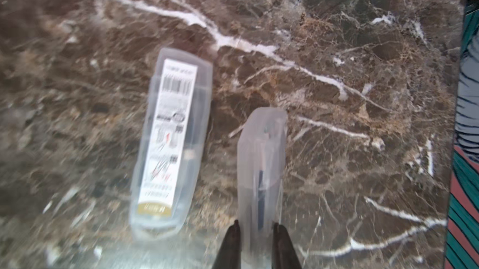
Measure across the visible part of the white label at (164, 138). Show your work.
Physical span ≈ 2.5 cm
Edges: (150, 135), (183, 142)
Apparent span = sqrt((183 - 150)^2 + (142 - 135)^2) = 34 px
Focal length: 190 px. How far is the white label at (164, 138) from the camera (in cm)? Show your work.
Distance from the camera = focal length * physical span / apparent span = 190 * 2.5 / 34 = 14.0 cm
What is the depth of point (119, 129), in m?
0.152
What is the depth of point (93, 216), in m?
0.148
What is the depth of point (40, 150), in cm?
14.1
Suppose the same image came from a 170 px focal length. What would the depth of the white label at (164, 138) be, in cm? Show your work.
Distance from the camera = focal length * physical span / apparent span = 170 * 2.5 / 34 = 12.5 cm
